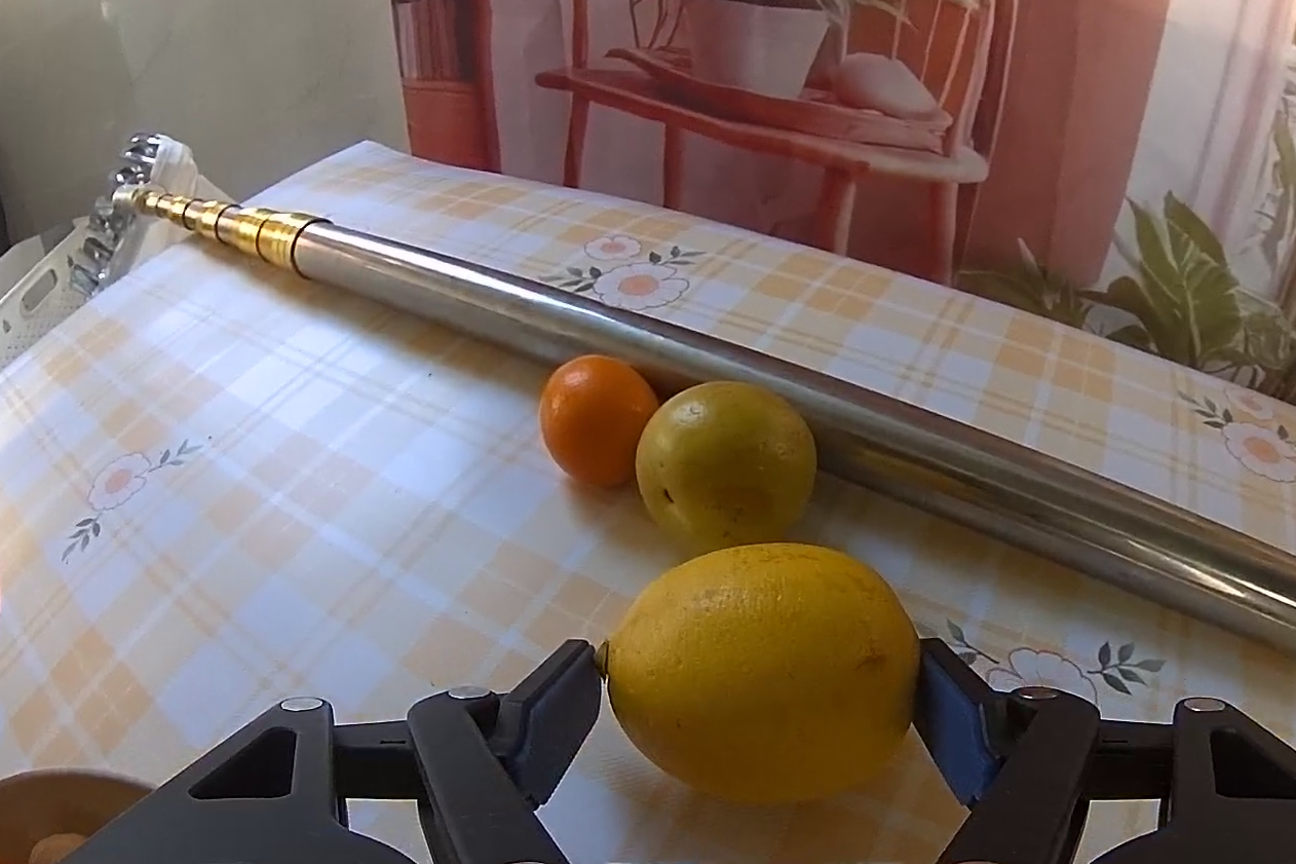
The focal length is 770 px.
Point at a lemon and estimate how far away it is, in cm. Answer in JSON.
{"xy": [763, 669], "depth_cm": 11.9}
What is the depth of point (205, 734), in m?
0.157
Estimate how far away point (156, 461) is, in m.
0.228
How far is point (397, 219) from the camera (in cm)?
36.9
